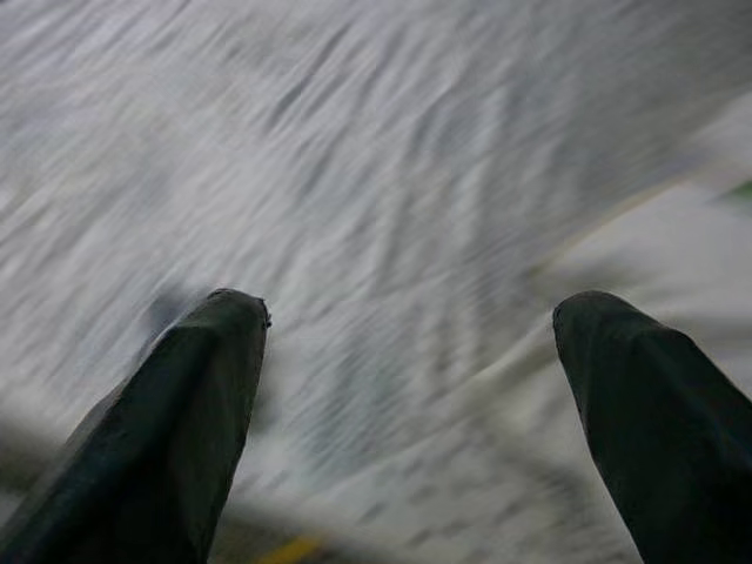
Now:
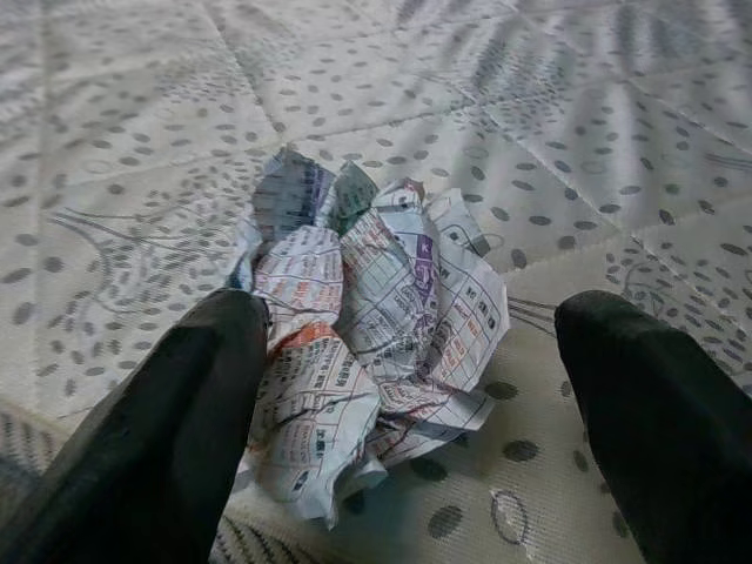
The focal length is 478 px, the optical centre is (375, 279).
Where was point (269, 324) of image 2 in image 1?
on the gripper
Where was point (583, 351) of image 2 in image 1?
on the gripper
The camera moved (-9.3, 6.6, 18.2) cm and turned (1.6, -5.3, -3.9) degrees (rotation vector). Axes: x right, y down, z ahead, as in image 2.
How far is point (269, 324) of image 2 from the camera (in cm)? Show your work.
Same point in image 1: it moves with the camera, so can't triangulate
Depth by eye: about 10.2 cm
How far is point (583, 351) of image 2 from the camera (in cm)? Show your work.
Same point in image 1: it moves with the camera, so can't triangulate
Depth by eye: about 8.9 cm
